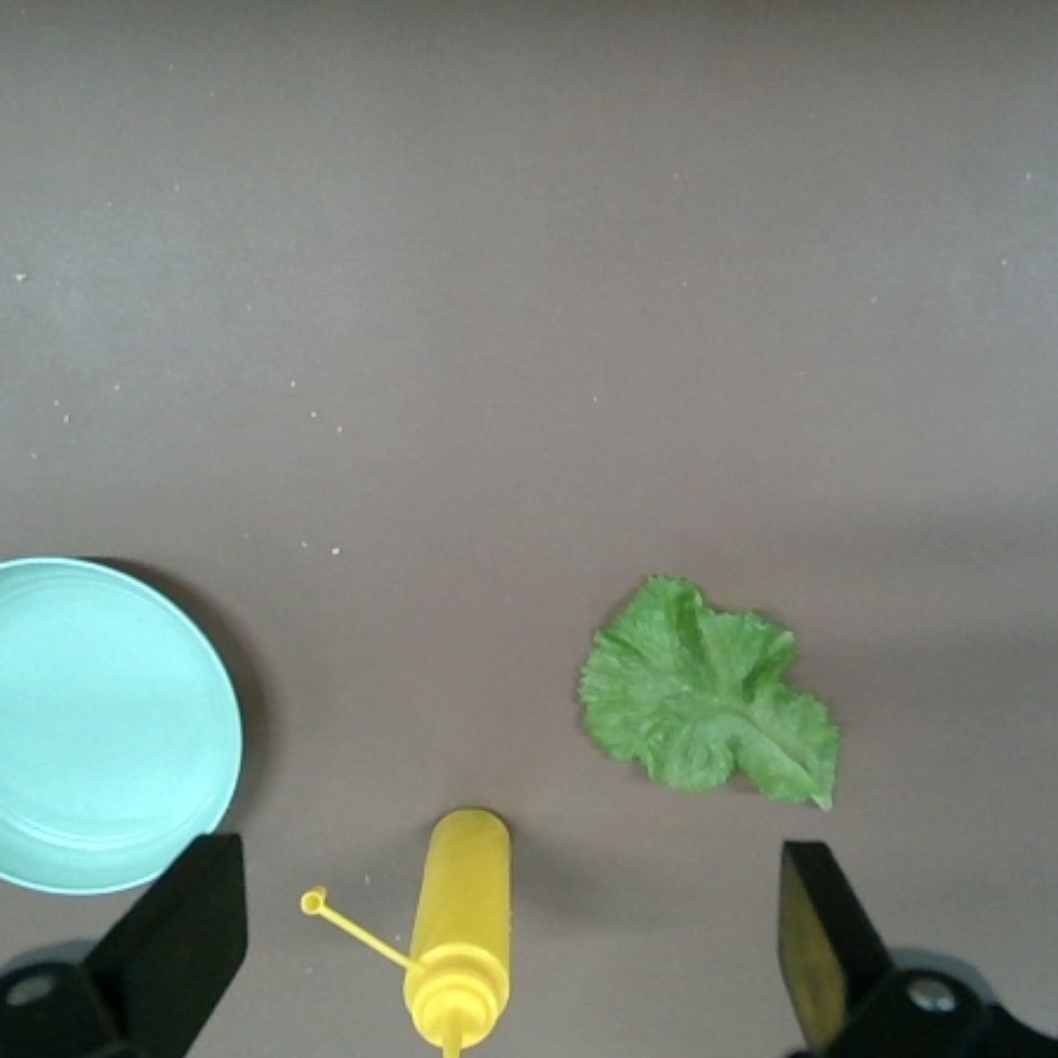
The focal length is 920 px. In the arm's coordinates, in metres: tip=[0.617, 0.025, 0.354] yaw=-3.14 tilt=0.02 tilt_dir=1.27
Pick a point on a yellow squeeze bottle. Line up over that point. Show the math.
Yellow squeeze bottle: pixel (458, 986)
Going straight down, the gripper lands at: (559, 551)
Error right in the picture: about -0.044 m
Error up in the picture: about -0.172 m
Picture right, in the arm's axes = (cos(yaw), sin(yaw)) = (cos(-3.14), sin(-3.14)) = (-1.000, -0.002)
Picture up, in the arm's axes = (-sin(yaw), cos(yaw)) = (0.002, -1.000)
Move = error right * picture right + error up * picture up = -0.044 * (-1.000, -0.002) + (-0.172) * (0.002, -1.000) = (0.044, 0.172) m
Goal = tip + move = (0.617, 0.025) + (0.044, 0.172) = (0.661, 0.197) m
Distance to move = sqrt(0.044^2 + 0.172^2) = 0.178 m
Lined up to begin with (within 0.02 m)? 0.178 >= 0.02, so no
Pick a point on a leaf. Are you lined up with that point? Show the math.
Leaf: pixel (686, 696)
Going straight down, the gripper lands at: (559, 551)
Error right in the picture: about 0.072 m
Error up in the picture: about -0.084 m
Picture right, in the arm's axes = (cos(yaw), sin(yaw)) = (cos(-3.14), sin(-3.14)) = (-1.000, -0.002)
Picture up, in the arm's axes = (-sin(yaw), cos(yaw)) = (0.002, -1.000)
Move = error right * picture right + error up * picture up = 0.072 * (-1.000, -0.002) + (-0.084) * (0.002, -1.000) = (-0.072, 0.084) m
Goal = tip + move = (0.617, 0.025) + (-0.072, 0.084) = (0.545, 0.109) m
Distance to move = sqrt((-0.072)^2 + 0.084^2) = 0.111 m
Lined up (within 0.02 m)? 0.111 >= 0.02, so no
